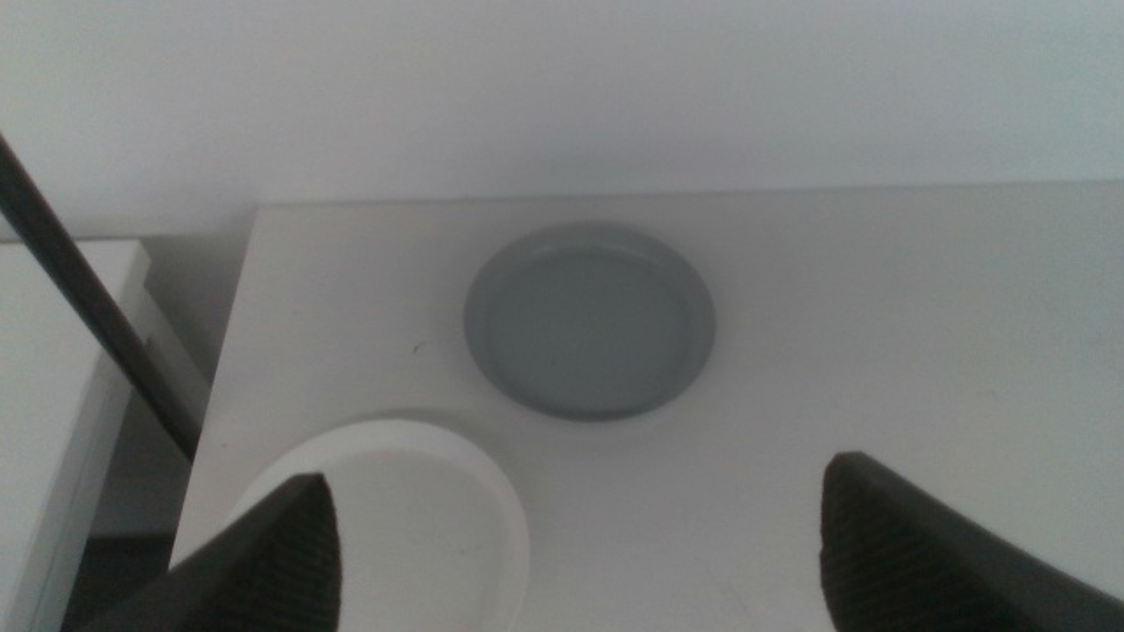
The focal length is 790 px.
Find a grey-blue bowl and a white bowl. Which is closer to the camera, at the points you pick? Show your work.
Grey-blue bowl: pixel (590, 320), depth ≈ 60.5 cm
White bowl: pixel (396, 525), depth ≈ 50.4 cm
Depths: 50.4 < 60.5
Closer: white bowl
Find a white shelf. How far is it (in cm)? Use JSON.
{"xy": [51, 404], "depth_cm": 55.1}
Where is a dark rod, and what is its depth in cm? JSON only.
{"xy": [88, 280], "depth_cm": 43.1}
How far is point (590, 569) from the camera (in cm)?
48.7
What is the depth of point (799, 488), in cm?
52.0
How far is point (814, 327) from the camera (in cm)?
61.0
